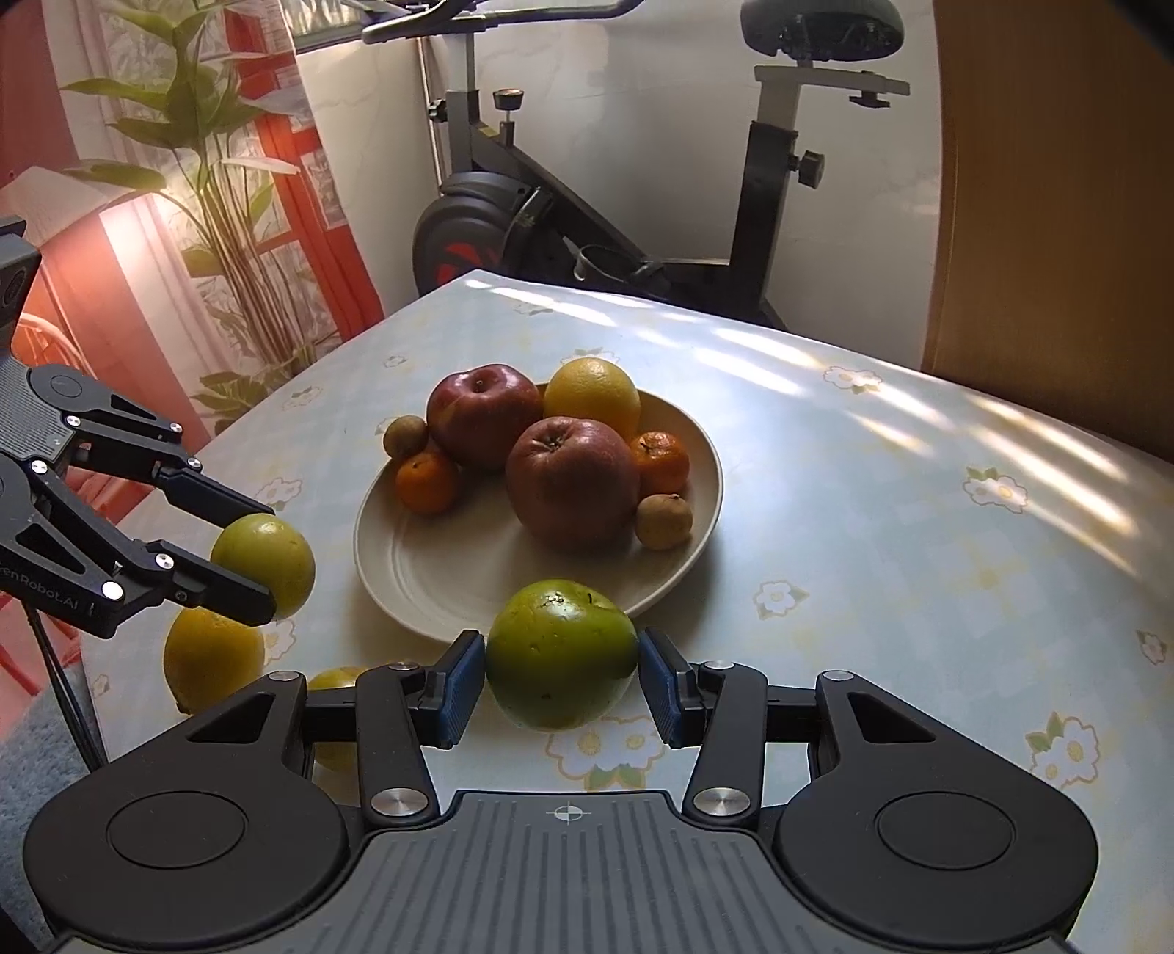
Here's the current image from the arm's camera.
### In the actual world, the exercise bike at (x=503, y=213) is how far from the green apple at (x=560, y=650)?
39 inches

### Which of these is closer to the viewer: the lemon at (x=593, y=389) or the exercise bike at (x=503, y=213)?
the lemon

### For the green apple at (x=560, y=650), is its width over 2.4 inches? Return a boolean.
false

